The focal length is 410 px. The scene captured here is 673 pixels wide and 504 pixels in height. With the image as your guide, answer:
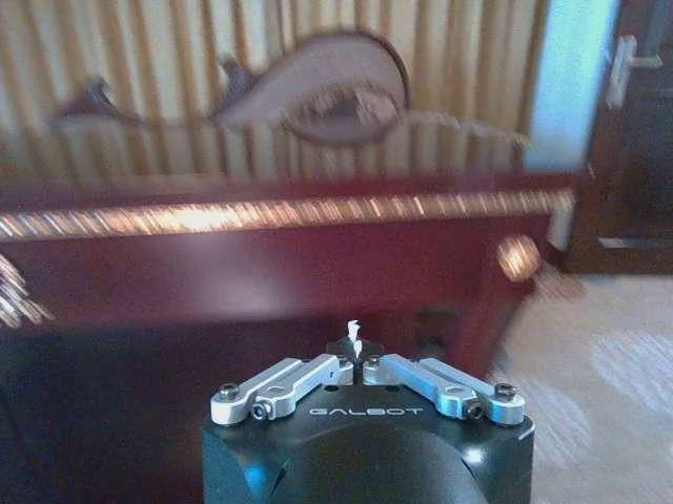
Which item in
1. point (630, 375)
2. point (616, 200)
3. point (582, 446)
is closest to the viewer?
point (582, 446)

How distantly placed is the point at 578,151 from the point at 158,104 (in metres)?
2.180

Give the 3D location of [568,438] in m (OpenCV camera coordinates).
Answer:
(0.622, 0.486, 1.070)

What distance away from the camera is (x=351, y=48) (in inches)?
70.72

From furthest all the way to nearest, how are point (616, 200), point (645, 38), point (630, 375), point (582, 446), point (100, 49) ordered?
point (100, 49), point (616, 200), point (645, 38), point (630, 375), point (582, 446)

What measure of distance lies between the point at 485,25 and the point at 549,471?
233.4cm

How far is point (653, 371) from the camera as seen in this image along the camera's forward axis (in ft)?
4.274

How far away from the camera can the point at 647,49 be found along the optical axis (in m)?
1.555

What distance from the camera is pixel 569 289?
177.8cm

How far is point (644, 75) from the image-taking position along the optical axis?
1.586 metres

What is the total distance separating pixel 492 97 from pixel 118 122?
2.128 m

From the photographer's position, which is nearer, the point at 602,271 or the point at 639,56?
the point at 639,56

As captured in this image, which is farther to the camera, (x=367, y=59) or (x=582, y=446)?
(x=367, y=59)

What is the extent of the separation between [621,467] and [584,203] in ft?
3.828

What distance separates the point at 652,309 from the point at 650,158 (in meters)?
0.633

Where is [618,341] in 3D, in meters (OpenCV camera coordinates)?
(1.012, 0.310, 1.437)

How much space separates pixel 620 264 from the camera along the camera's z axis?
187.1 cm

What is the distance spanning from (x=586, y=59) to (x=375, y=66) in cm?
90.4

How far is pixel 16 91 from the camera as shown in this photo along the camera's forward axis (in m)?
2.214

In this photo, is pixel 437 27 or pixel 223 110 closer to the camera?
pixel 223 110

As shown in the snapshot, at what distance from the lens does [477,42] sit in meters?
2.343

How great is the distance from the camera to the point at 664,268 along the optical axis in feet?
6.135

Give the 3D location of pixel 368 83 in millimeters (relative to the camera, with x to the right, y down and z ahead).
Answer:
(147, -685, 1642)
